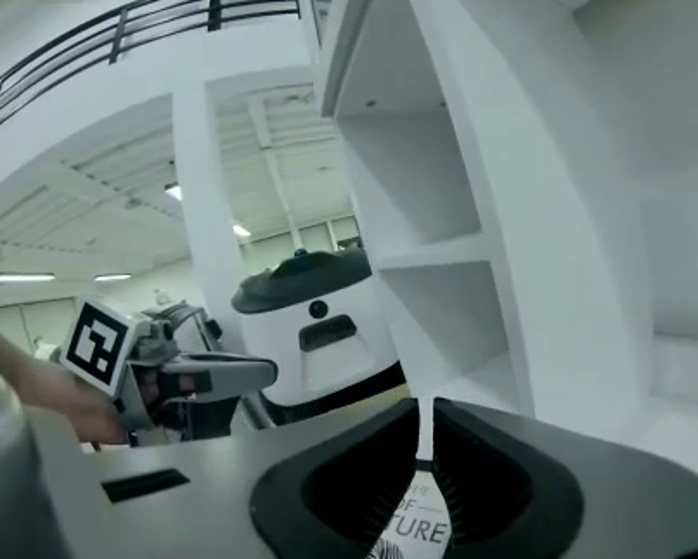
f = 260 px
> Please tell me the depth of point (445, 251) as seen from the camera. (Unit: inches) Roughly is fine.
around 7 in
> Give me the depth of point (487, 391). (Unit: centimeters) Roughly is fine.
around 35 cm
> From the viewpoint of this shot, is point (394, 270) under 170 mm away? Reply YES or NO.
NO
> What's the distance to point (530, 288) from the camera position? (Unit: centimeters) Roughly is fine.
around 13 cm
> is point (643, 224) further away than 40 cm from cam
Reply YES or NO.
NO
